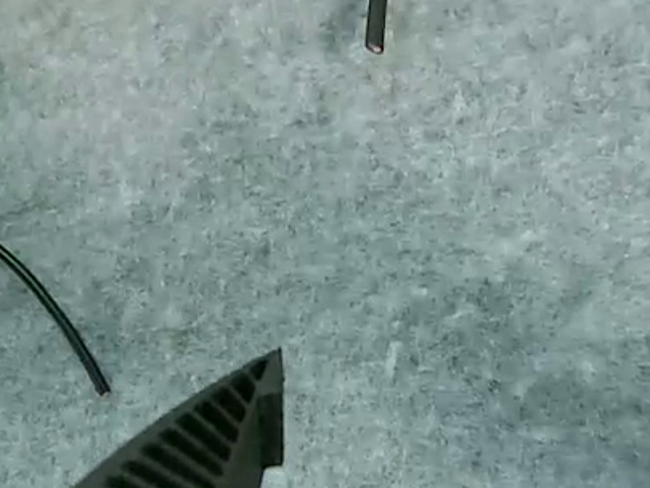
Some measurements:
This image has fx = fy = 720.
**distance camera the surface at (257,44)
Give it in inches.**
8.4 inches from the camera.

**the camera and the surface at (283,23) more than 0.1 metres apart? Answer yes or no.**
yes

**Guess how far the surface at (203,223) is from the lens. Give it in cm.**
Approximately 21.0 centimetres.

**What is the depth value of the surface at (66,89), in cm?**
About 22.4 centimetres.

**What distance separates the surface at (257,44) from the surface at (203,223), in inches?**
~2.1 inches

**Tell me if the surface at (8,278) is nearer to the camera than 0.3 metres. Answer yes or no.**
yes

